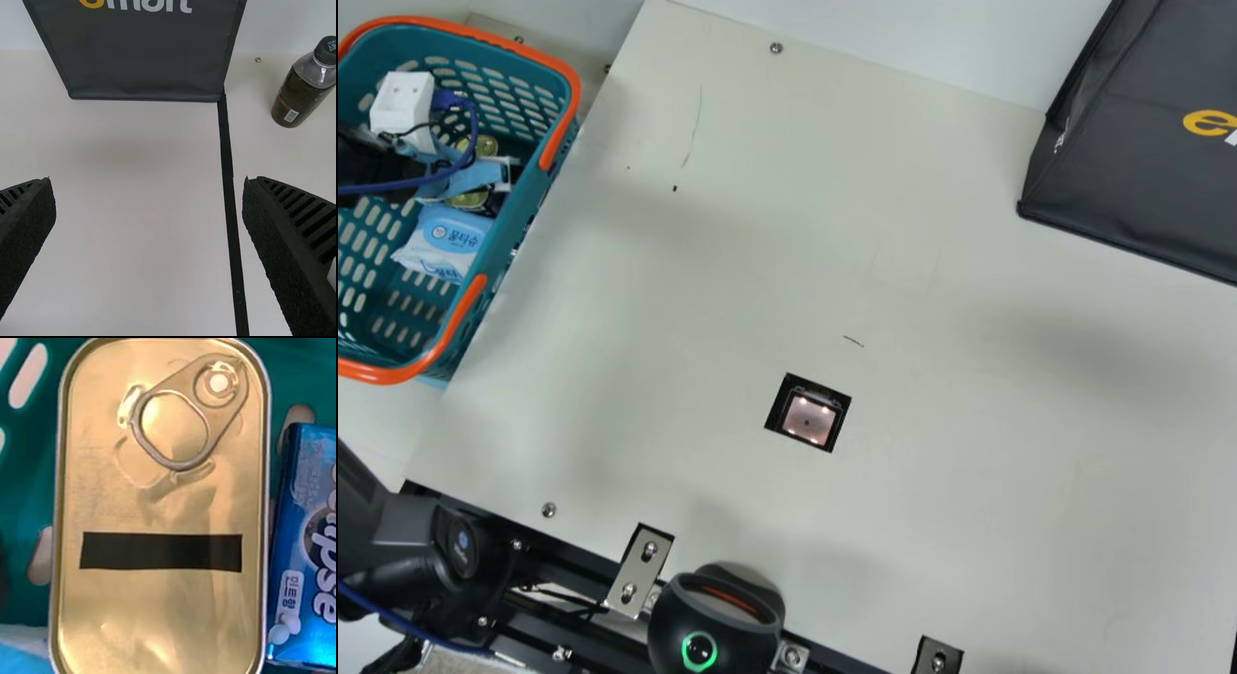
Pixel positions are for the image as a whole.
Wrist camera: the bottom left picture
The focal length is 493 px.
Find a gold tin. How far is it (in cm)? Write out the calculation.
Position in the image: (155, 626)
Edges: (54, 519), (268, 524)
Size in pixels = √((268 − 54)² + (524 − 519)²) = 214 px
Real size ≈ 5.8 cm
Distance from the camera = focal length × real size ÷ size in pixels = 493 × 5.8 ÷ 214 = 13.4 cm
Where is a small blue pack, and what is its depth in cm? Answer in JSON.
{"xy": [326, 545], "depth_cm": 15.6}
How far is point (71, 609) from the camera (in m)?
0.130
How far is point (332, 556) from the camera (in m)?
0.155
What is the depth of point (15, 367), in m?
0.150
